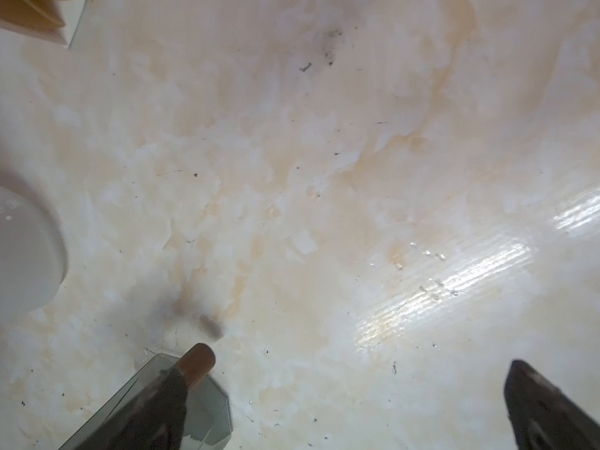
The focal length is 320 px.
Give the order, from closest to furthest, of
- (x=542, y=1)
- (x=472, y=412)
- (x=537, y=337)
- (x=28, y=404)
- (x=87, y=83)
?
(x=542, y=1) → (x=537, y=337) → (x=472, y=412) → (x=87, y=83) → (x=28, y=404)

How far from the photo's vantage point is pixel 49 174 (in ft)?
0.907

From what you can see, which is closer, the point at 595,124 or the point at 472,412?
the point at 595,124

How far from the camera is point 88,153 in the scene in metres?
0.251

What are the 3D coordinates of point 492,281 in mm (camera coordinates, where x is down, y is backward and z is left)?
(27, -159, -101)

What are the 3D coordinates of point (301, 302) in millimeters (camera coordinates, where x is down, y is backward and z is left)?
(46, -218, -3)

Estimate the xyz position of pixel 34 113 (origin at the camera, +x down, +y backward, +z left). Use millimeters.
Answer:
(-77, -259, 189)

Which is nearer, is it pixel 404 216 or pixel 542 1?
pixel 542 1

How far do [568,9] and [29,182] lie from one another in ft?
1.212

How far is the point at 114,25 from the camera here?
20.3 centimetres

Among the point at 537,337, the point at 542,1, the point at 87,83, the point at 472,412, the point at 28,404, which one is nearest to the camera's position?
the point at 542,1

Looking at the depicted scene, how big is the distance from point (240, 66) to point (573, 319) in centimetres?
21.3

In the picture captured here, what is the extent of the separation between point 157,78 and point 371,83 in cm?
13.1

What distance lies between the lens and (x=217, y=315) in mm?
254

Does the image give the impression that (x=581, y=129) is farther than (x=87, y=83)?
No

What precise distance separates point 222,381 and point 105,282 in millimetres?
121

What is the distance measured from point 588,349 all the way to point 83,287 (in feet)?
1.195

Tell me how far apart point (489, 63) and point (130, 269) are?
0.904ft

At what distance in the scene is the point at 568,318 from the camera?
0.150 metres

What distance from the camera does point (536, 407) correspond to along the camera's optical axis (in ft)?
0.252

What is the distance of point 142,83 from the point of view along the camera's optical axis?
210 millimetres

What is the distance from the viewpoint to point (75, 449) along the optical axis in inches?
3.05

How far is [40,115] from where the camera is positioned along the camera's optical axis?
25.8cm
